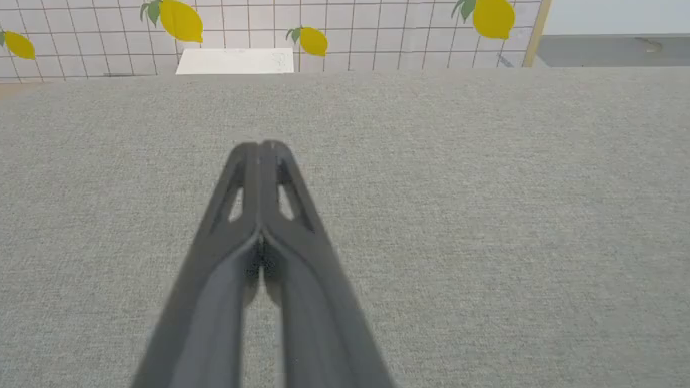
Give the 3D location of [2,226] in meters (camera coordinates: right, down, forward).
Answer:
(-0.222, 0.024, 0.290)

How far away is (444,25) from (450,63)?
0.282 ft

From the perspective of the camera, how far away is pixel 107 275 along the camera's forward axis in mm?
269

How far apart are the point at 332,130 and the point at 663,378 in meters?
0.233

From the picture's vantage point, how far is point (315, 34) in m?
0.940

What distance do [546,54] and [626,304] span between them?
1.087 m

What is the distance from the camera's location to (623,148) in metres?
0.387

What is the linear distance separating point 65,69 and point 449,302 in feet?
3.081

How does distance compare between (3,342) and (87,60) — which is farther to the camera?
(87,60)

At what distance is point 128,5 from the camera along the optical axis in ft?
2.765

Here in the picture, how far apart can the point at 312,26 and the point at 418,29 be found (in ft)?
0.662

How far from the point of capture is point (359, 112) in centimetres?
40.7

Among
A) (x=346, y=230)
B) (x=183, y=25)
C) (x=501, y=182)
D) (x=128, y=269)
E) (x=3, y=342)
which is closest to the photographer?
(x=3, y=342)

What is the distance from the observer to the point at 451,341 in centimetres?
26.1

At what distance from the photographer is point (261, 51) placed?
939 mm

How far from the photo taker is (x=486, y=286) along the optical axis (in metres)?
0.285

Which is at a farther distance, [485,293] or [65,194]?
[65,194]

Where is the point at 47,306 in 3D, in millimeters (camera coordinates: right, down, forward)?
(-160, 63, 252)

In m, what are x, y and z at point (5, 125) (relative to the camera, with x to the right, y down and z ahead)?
(-0.294, -0.056, 0.379)

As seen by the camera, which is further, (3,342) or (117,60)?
(117,60)

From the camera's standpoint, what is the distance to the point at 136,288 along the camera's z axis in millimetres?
265

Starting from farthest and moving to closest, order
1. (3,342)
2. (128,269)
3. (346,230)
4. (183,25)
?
(183,25) → (346,230) → (128,269) → (3,342)

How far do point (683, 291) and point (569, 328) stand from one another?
0.232ft
